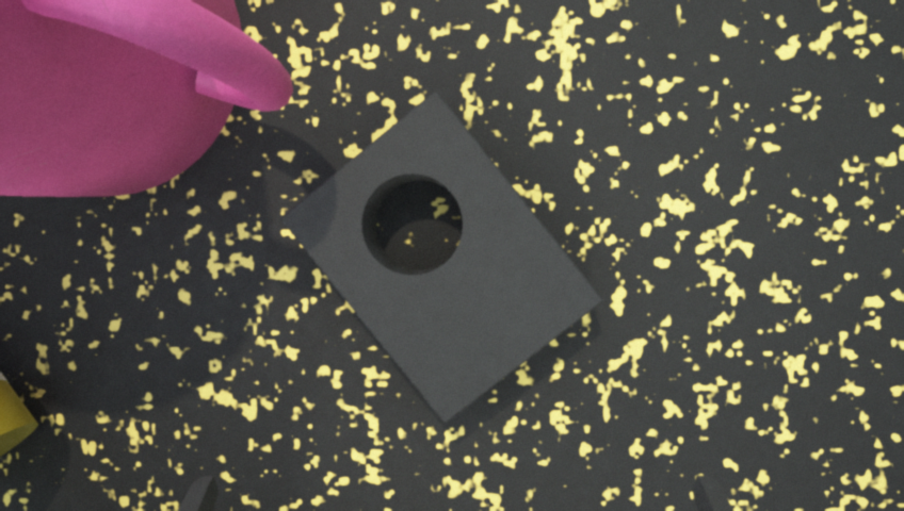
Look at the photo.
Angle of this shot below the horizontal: 86°
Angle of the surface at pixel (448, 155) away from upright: 90°
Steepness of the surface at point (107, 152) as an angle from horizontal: 88°
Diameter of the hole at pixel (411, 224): 0.026 metres
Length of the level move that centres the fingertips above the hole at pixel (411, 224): 0.048 metres
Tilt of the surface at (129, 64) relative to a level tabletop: 89°
